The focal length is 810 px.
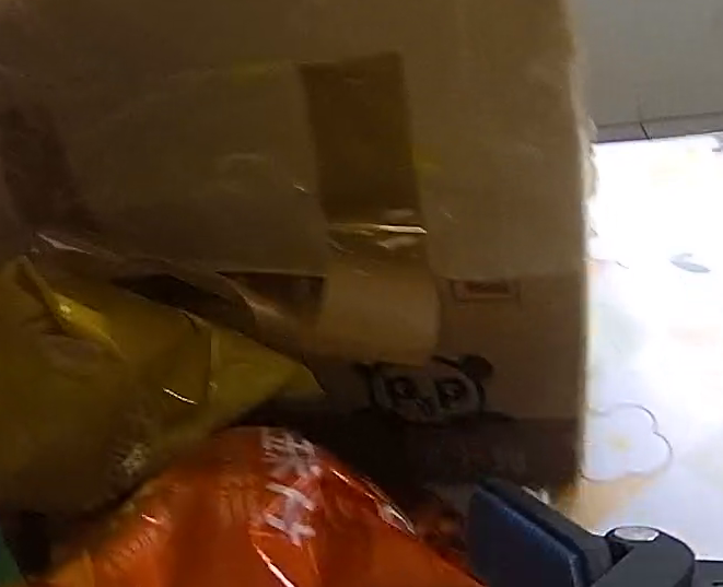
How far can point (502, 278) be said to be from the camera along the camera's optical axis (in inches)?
9.41

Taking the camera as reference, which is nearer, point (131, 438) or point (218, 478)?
point (218, 478)

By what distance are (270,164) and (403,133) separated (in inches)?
1.57

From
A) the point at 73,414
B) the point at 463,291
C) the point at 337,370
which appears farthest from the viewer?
the point at 337,370

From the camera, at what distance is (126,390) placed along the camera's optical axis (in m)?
0.22

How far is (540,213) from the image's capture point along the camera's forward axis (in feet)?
0.74

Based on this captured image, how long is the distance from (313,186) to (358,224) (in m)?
0.02

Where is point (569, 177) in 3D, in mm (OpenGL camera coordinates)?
(57, 31, -217)

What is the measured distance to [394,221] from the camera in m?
0.23

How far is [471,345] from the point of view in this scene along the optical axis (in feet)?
0.85

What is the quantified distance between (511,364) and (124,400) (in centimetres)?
12.1

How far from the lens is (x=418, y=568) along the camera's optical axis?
0.19 metres

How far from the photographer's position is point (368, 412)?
287 millimetres

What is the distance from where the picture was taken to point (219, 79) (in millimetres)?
217

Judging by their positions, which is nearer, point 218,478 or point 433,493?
point 218,478

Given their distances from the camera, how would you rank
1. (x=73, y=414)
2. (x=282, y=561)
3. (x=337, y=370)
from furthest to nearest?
(x=337, y=370) > (x=73, y=414) > (x=282, y=561)

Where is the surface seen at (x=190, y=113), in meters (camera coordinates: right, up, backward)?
(-0.048, 0.052, -0.225)

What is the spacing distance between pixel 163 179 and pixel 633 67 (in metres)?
1.42

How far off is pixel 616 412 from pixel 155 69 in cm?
21.8

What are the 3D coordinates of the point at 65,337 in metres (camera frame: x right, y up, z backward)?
(-0.082, -0.012, -0.217)

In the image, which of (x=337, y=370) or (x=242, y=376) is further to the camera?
(x=337, y=370)

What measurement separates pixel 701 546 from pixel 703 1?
4.565 ft

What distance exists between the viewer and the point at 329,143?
223 millimetres
